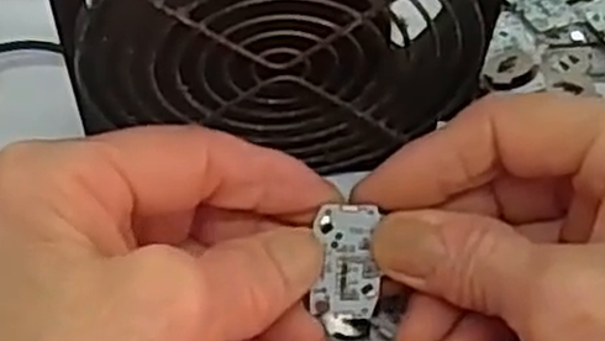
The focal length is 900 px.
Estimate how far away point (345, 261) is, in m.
0.229
